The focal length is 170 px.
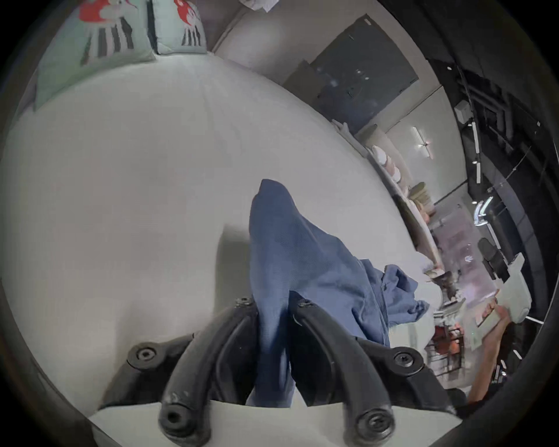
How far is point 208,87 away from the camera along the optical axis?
32.0 cm

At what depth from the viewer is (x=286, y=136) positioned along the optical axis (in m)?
0.388

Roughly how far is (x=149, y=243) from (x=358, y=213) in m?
0.435

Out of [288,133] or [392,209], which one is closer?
[288,133]

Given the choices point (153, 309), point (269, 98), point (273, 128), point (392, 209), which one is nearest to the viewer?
point (153, 309)

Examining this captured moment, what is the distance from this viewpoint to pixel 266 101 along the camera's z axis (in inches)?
19.15

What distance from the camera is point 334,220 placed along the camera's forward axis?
1.001 feet

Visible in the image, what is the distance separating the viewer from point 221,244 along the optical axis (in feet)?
0.507

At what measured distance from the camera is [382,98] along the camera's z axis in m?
1.960

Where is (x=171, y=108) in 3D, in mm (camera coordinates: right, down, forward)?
(-190, -200, 203)

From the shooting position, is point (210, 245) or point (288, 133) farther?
point (288, 133)

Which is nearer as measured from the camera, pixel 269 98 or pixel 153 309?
pixel 153 309

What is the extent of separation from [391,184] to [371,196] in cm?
180.9

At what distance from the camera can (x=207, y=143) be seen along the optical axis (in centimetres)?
21.2

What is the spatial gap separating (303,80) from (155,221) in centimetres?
196.0

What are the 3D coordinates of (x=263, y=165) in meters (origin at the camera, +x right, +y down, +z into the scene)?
(-0.027, -0.096, 0.261)

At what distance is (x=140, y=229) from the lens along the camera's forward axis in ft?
0.371

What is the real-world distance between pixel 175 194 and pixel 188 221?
3.5 cm

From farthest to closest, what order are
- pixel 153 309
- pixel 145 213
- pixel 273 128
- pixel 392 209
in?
pixel 392 209
pixel 273 128
pixel 145 213
pixel 153 309

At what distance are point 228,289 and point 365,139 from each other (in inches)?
128.90

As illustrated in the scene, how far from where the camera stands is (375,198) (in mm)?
624

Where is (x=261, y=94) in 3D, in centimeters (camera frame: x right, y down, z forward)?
(-7.2, -49.6, 51.2)

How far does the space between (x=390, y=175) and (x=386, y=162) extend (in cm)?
29.5
